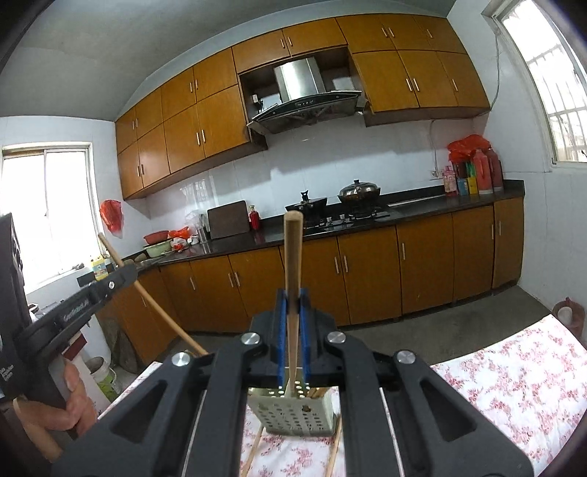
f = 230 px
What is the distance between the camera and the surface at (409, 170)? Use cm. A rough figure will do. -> Somewhere near 167 cm.
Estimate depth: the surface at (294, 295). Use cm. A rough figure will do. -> Somewhere near 11 cm.
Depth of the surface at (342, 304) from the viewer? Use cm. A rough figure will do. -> It's roughly 147 cm from the lens.
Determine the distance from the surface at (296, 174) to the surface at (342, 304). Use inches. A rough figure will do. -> I'd say 44 in.
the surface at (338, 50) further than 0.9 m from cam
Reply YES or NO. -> YES
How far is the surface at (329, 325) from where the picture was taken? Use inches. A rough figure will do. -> It's about 4 in away.
